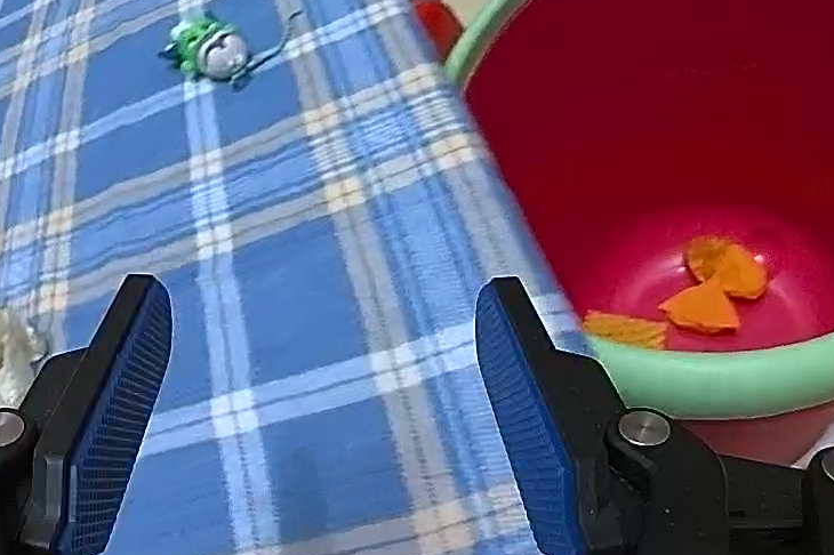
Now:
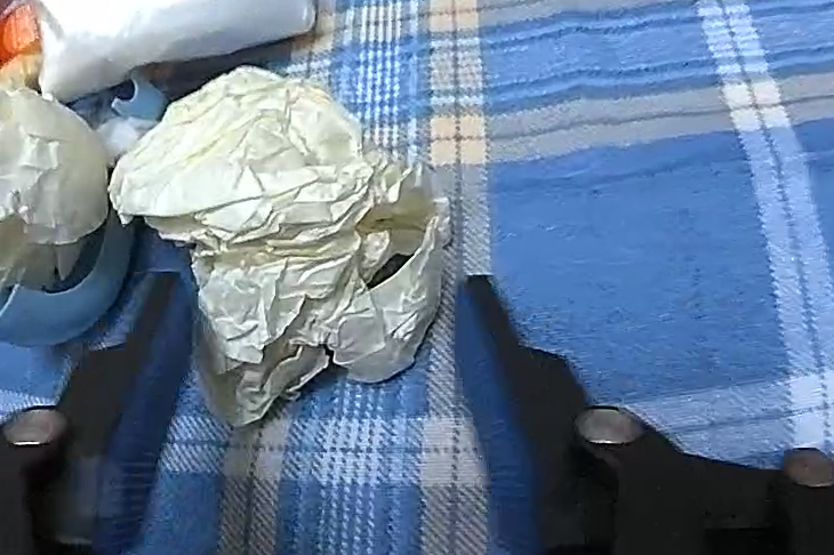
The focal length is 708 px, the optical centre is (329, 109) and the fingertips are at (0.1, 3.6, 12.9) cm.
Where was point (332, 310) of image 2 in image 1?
out of view
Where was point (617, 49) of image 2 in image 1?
[141, 225]
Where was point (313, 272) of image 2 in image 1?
out of view
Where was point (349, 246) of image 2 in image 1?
out of view
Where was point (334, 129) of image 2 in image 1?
out of view
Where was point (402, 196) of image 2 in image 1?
out of view
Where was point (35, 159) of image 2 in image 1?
out of view
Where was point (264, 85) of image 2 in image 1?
out of view
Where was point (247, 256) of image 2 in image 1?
out of view
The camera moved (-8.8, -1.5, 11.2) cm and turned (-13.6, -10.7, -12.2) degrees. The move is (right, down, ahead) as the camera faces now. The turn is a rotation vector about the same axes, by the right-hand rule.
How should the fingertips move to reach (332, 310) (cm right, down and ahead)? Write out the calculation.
Same point in image 1: out of view, so can't triangulate
Estimated depth ~ 11.5 cm
Right of the camera = (x - centre x) * depth / focal length = (332 - 329) * 11.5 / 708 = 0.0 cm
Down from the camera = (y - centre y) * depth / focal length = (310 - 109) * 11.5 / 708 = 3.3 cm
From the fingertips = (right, down, depth) - fingertips = (0.0, 3.3, 11.5) - (0.1, 3.6, 12.9) = (-0.1, -0.3, -1.4) cm
Would the fingertips close on that exact spot? yes
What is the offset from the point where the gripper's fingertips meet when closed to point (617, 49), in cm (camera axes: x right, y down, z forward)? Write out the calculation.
Same point in image 1: (141, 225)
Lens distortion: too large to triangulate
Estimated depth ~ 15.1 cm
Right of the camera ~ 6.5 cm
Down from the camera ~ -1.4 cm
From the fingertips = (right, down, depth) - fingertips = (6.5, -1.4, 15.1) - (0.1, 3.6, 12.9) = (6.4, -5.0, 2.2) cm
Would the fingertips close on that exact spot? no
